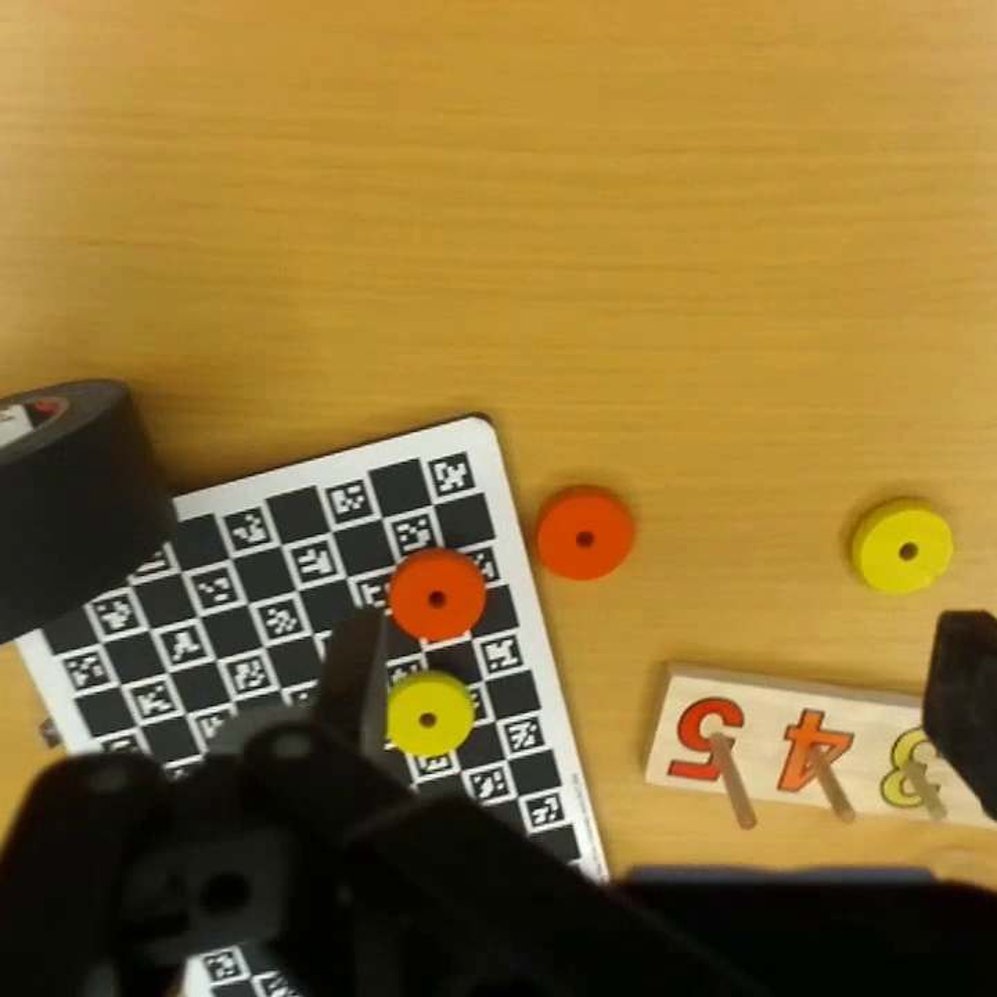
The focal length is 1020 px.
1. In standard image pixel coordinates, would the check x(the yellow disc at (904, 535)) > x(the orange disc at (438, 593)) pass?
Yes.
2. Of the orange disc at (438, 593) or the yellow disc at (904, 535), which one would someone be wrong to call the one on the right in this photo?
The orange disc.
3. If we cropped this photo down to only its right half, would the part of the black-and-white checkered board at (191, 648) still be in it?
No.
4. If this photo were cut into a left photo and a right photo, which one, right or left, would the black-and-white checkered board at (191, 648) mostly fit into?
Left.
